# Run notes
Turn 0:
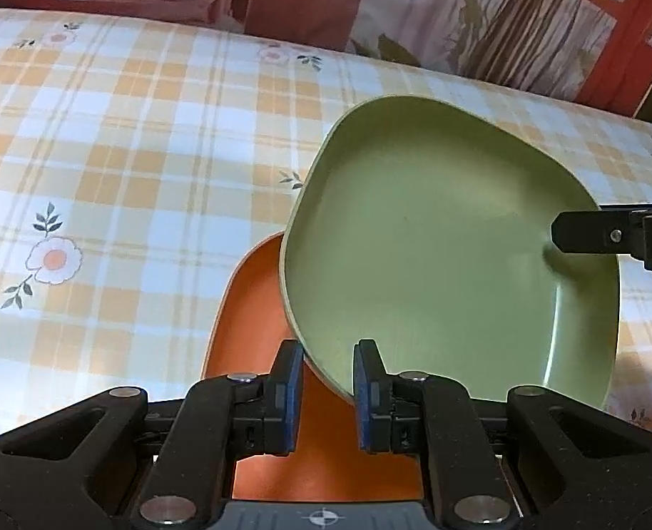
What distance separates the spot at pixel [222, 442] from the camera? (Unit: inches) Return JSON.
{"answer_in": 3}
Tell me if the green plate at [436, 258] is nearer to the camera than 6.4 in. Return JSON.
{"answer": false}
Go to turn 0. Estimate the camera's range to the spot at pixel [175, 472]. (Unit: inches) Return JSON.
{"answer_in": 3}
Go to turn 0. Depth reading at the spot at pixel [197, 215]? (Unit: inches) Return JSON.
{"answer_in": 12}
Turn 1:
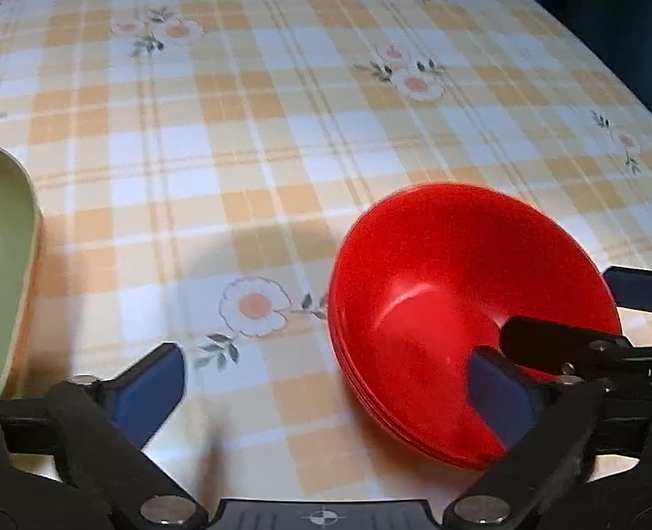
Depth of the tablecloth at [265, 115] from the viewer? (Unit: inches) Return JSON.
{"answer_in": 12}
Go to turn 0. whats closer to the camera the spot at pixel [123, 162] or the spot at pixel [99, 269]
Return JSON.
{"answer": "spot at pixel [99, 269]"}
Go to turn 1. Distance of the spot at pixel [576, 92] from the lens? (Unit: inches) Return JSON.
{"answer_in": 16}
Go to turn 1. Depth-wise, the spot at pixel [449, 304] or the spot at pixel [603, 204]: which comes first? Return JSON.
{"answer": "spot at pixel [449, 304]"}
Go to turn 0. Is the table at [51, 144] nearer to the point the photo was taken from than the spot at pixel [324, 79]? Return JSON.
{"answer": true}
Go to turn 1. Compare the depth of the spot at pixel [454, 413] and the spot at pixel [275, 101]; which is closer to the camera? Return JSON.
{"answer": "spot at pixel [454, 413]"}
